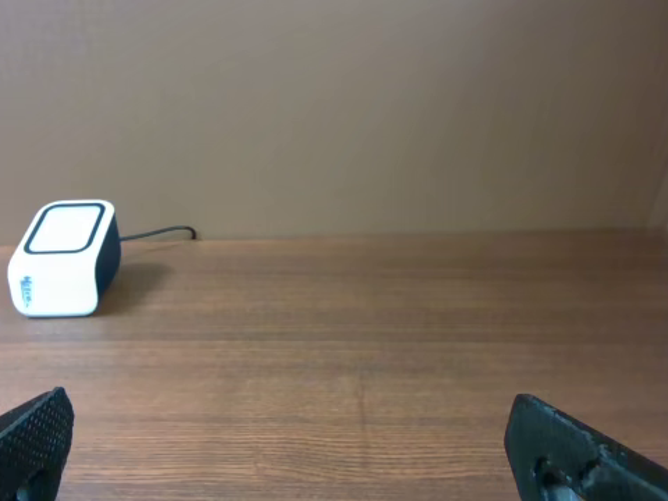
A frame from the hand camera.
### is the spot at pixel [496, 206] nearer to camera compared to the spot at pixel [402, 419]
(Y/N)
N

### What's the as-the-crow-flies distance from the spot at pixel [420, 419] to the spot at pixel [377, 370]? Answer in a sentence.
The distance separating the spot at pixel [420, 419] and the spot at pixel [377, 370] is roughly 0.06 m.

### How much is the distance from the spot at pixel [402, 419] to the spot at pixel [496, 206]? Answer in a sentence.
The 3D distance between the spot at pixel [402, 419] and the spot at pixel [496, 206] comes to 0.40 m.

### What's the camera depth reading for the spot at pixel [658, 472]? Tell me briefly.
The depth of the spot at pixel [658, 472] is 0.07 m.

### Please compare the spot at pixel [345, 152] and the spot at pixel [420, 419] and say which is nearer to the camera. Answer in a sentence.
Between the spot at pixel [345, 152] and the spot at pixel [420, 419], the lens is nearest to the spot at pixel [420, 419].

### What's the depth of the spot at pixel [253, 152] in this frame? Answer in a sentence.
The z-distance from the camera to the spot at pixel [253, 152] is 0.58 m.

